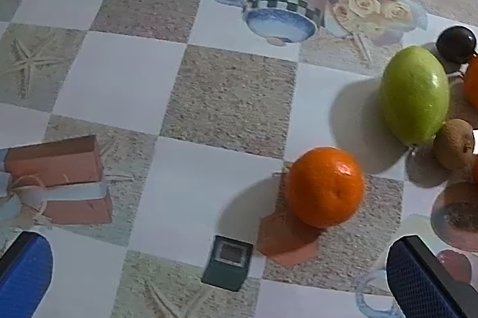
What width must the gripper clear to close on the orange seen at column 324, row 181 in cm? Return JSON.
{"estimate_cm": 3.6}
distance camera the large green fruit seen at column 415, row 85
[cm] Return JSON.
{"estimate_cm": 18.0}
